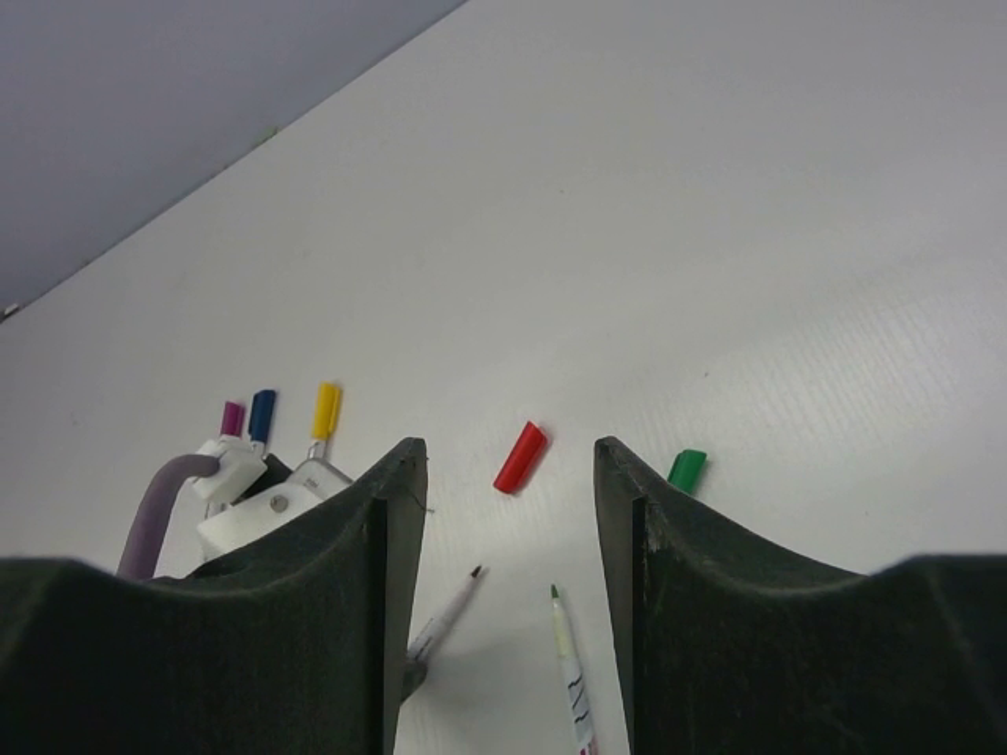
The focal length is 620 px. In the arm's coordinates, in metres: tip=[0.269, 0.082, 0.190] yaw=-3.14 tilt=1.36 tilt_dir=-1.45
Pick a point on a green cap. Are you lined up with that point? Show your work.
Green cap: at (686, 467)
Where the gripper would land, going straight down: (696, 557)
Error right in the picture ≈ 0.003 m
Error up in the picture ≈ 0.041 m
Picture right, in the arm's axes = (cos(yaw), sin(yaw)) = (cos(-3.14), sin(-3.14)) = (-1.000, -0.002)
Picture up, in the arm's axes = (-sin(yaw), cos(yaw)) = (0.002, -1.000)
Move = error right × picture right + error up × picture up = 0.003 × (-1.000, -0.002) + 0.041 × (0.002, -1.000) = (-0.003, -0.041) m
Goal = tip + move = (0.269, 0.082) + (-0.003, -0.041) = (0.266, 0.041) m
Length of the move = √((-0.003)² + (-0.041)²) = 0.041 m
Lined up (within 0.02 m)? 0.041 ≥ 0.02, so no
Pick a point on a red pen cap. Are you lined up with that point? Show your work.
Red pen cap: at (532, 441)
Where the gripper would land, going straight down: (696, 557)
Error right in the picture ≈ -0.079 m
Error up in the picture ≈ 0.068 m
Picture right, in the arm's axes = (cos(yaw), sin(yaw)) = (cos(-3.14), sin(-3.14)) = (-1.000, -0.002)
Picture up, in the arm's axes = (-sin(yaw), cos(yaw)) = (0.002, -1.000)
Move = error right × picture right + error up × picture up = -0.079 × (-1.000, -0.002) + 0.068 × (0.002, -1.000) = (0.079, -0.068) m
Goal = tip + move = (0.269, 0.082) + (0.079, -0.068) = (0.348, 0.014) m
Length of the move = √(0.079² + (-0.068)²) = 0.104 m
Lined up (within 0.02 m)? 0.104 ≥ 0.02, so no
